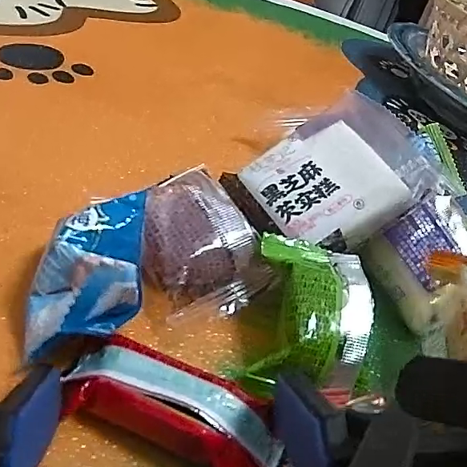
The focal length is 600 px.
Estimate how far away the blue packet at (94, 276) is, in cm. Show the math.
True size: about 3.1 cm
Endpoints: (35, 274), (140, 279)
Size in the image = sqrt((140 - 35)^2 + (279 - 274)^2) = 105 px
Distance = focal length * true size / size in the image = 600 * 3.1 / 105 = 17.7 cm
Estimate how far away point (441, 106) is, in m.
0.39
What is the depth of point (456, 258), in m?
0.20
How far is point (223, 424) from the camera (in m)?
0.15
